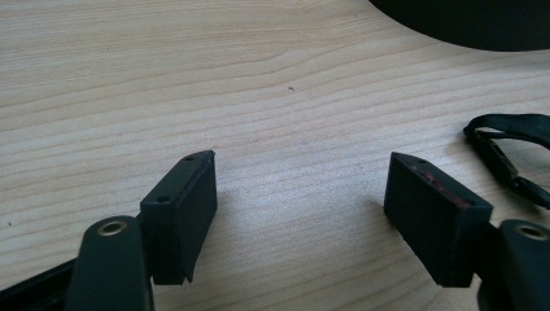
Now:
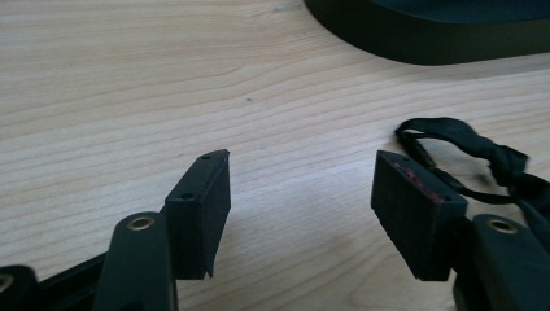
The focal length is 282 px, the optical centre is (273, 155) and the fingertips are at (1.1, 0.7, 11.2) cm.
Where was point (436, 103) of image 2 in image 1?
[515, 96]
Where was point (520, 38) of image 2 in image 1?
out of view
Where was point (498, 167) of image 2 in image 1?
out of view
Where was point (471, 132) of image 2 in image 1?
out of view
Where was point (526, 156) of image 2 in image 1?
out of view
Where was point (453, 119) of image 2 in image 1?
[545, 116]
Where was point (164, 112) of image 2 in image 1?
[198, 99]
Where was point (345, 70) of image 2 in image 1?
[402, 57]
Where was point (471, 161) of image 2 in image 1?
out of view
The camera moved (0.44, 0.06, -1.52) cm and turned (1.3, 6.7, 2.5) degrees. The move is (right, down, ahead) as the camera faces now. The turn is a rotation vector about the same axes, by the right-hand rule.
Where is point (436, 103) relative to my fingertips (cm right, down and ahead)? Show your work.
Same point in image 1: (515, 96)
Lens distortion: small
Corrected for the turn = (515, 96) rotated by (-1.3, -6.7, -2.5) degrees = (460, 98)
Parallax in x = 460 − 436 = 24 px
Pixels from centre = 460 − 273 = 187 px
Depth = (focal length × move right − pixels from centre × move ahead) ÷ parallax = (282 × 0.44 − 187 × (-1.52)) ÷ 24 = (124.08 − (-284.24)) ÷ 24 = 408.32 ÷ 24 = 17.0 cm
Right of the camera = (x − centre x) × depth ÷ focal length = (436 − 273) × 17.0 ÷ 282 = 9.8 cm
Down from the camera = (y − centre y) × depth ÷ focal length = (103 − 155) × 17.0 ÷ 282 = -3.1 cm
Offset = (right, down, depth) − fingertips = (9.8, -3.1, 17.0) − (1.1, 0.7, 11.2) = (8.7, -3.8, 5.8) cm
Between the fingers? no
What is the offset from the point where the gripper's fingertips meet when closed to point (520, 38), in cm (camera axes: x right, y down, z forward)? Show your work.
Same point in image 1: out of view, so can't triangulate
Estimated depth ≈ 17.4 cm
Right of the camera ≈ 15.4 cm
Down from the camera ≈ -7.3 cm
Offset = (right, down, depth) − fingertips = (15.4, -7.3, 17.4) − (1.1, 0.7, 11.2) = (14.3, -8.0, 6.2) cm
Between the fingers? no
